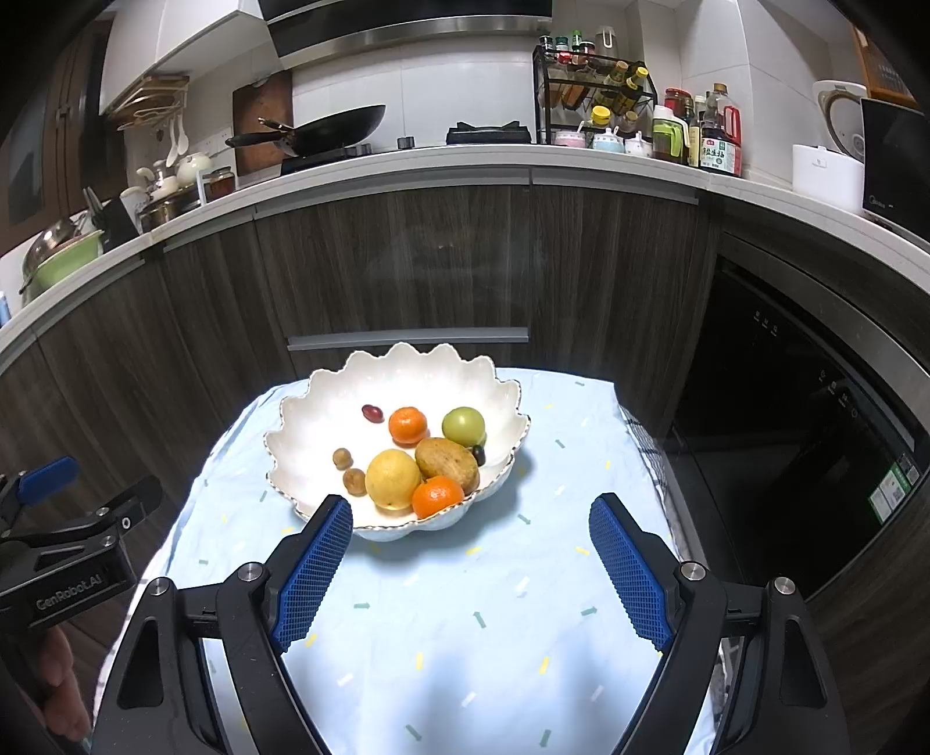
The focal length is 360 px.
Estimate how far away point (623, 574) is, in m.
0.084
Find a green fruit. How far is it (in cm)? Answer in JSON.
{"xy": [463, 425], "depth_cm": 37.9}
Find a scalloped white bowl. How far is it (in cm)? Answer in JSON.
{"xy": [302, 407], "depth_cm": 40.7}
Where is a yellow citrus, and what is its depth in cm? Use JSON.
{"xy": [392, 478], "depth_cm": 31.6}
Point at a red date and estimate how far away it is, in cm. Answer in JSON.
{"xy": [372, 413], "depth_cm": 44.3}
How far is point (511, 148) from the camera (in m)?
0.511
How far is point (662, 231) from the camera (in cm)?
59.3
